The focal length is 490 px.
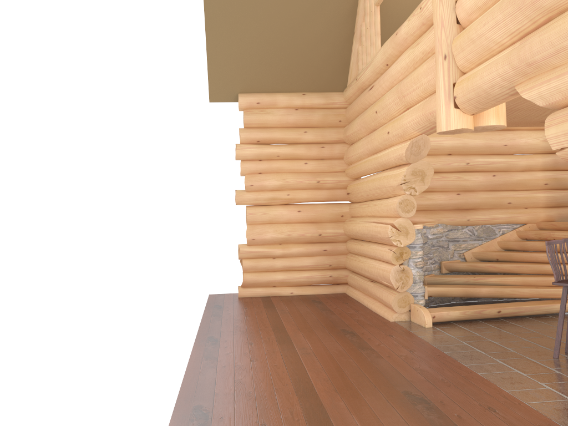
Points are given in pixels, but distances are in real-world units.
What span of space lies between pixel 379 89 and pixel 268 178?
3272mm

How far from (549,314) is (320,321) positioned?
365cm

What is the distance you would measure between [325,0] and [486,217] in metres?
5.16

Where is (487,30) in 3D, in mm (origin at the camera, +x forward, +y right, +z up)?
(4673, 1937, 1736)

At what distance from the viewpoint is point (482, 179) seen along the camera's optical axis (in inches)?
359

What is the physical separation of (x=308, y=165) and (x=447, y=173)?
296 cm

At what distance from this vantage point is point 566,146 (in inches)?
139

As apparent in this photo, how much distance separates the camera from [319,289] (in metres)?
10.7

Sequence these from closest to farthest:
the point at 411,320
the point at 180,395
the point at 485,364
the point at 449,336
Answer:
the point at 180,395, the point at 485,364, the point at 449,336, the point at 411,320

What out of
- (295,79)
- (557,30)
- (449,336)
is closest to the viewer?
(557,30)

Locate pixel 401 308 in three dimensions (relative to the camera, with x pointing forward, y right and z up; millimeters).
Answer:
(7699, 1836, -1498)

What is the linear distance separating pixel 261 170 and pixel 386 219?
3.43m

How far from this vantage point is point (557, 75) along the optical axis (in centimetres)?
374

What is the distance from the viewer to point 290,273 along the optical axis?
10652 millimetres

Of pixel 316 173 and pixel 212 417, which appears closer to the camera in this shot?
pixel 212 417

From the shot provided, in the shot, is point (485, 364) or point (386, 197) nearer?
point (485, 364)

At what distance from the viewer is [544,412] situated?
4.06 m

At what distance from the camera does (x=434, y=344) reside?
6300 millimetres

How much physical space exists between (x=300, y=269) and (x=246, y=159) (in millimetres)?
2652

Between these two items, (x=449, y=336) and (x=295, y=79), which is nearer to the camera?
(x=449, y=336)

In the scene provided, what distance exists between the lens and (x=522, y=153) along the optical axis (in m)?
9.28

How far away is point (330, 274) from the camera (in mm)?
10698

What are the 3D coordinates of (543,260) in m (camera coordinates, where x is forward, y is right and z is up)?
(8.46, 4.47, -0.82)
